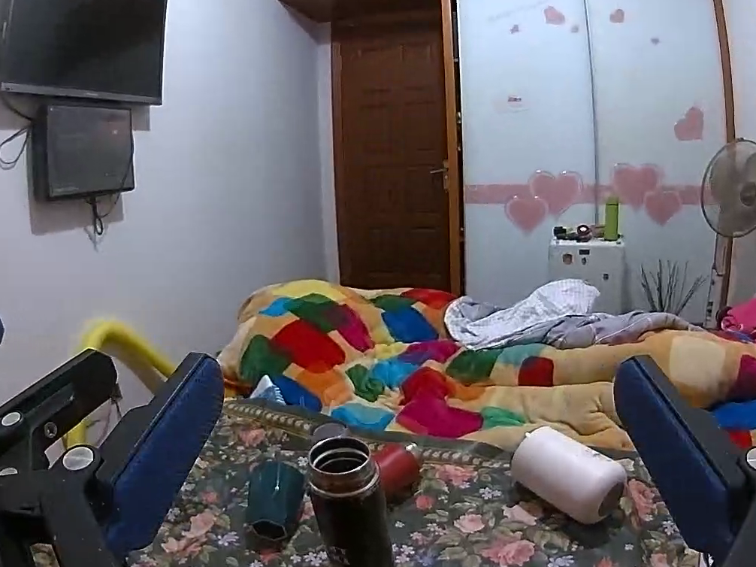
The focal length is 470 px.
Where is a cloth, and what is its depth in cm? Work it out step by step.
Position in the image: (473, 324)
Opposite edges: (446, 329), (593, 303)
Size in pixels = sqrt((593 - 446)^2 + (329 - 303)^2) = 149 px
Real size ≈ 42.6 cm
Distance = focal length * real size / size in pixels = 470 * 42.6 / 149 = 134.4 cm
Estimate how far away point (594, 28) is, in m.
2.127
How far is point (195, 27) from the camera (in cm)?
176.3
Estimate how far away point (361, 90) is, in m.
3.101
